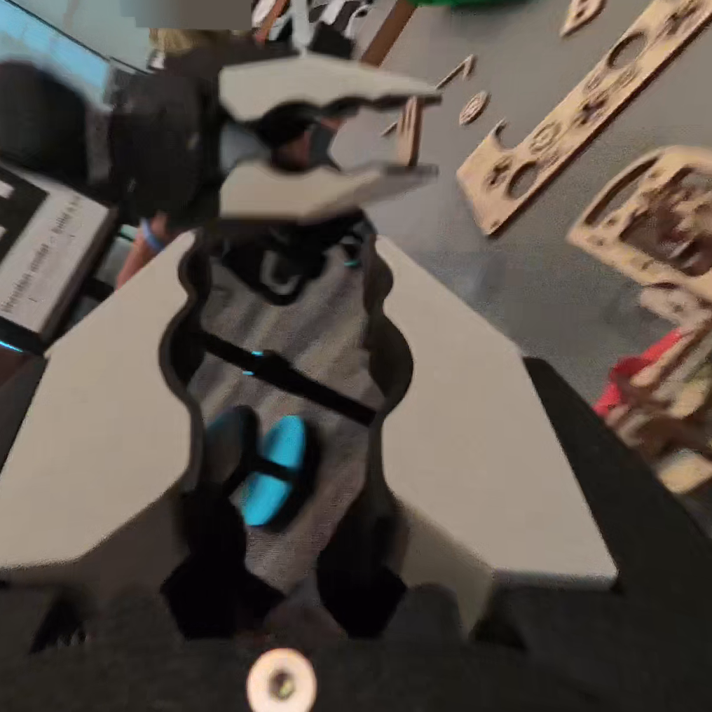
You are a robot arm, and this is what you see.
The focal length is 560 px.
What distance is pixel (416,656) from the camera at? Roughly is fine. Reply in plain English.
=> The range from the camera to pixel (416,656) is 6 cm.
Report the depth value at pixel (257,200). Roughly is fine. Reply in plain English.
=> The z-distance from the camera to pixel (257,200) is 26 cm.
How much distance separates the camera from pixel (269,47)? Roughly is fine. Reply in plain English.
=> The camera sees pixel (269,47) at a depth of 24 cm.
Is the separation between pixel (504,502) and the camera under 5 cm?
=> No.
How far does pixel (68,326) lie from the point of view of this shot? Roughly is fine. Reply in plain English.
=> The depth of pixel (68,326) is 58 cm.
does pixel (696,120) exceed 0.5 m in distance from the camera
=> No.
